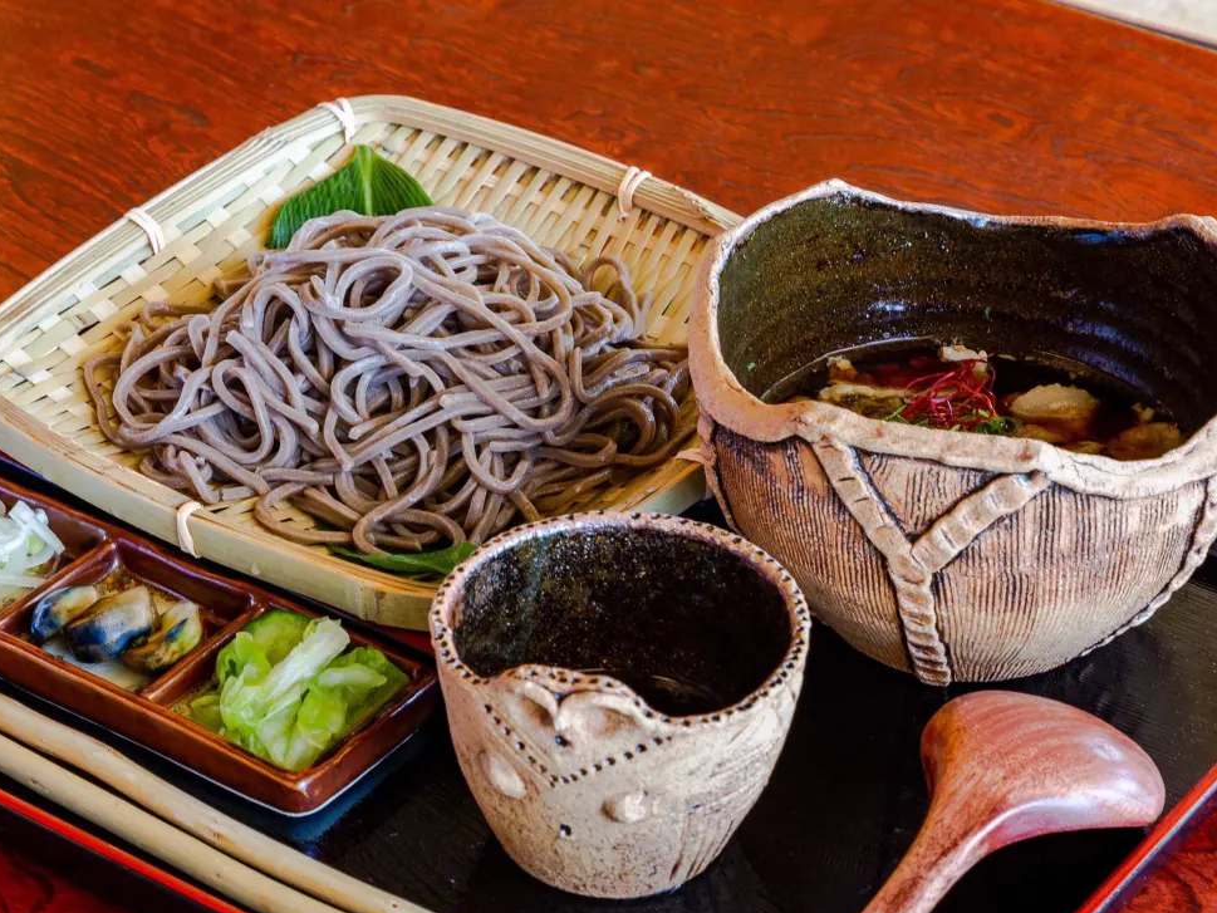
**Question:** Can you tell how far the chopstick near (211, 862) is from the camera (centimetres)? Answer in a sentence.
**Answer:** The chopstick near (211, 862) has a depth from the camera of 55.3 centimetres.

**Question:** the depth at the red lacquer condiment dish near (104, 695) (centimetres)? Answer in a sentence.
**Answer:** In this image, the depth of the red lacquer condiment dish near (104, 695) is roughly 59.6 centimetres.

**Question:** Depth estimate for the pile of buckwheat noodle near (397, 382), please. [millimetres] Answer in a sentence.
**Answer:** From the viewpoint of this photo, the pile of buckwheat noodle near (397, 382) is 717 millimetres away.

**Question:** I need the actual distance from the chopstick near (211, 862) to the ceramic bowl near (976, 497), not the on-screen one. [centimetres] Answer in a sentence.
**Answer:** The straight-line distance between the chopstick near (211, 862) and the ceramic bowl near (976, 497) is 19.6 centimetres.

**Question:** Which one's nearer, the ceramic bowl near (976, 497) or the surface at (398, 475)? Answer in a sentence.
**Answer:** Between the surface at (398, 475) and the ceramic bowl near (976, 497), the nearer to the camera turns out to be the ceramic bowl near (976, 497).

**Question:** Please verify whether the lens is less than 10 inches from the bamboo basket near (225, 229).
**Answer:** nope

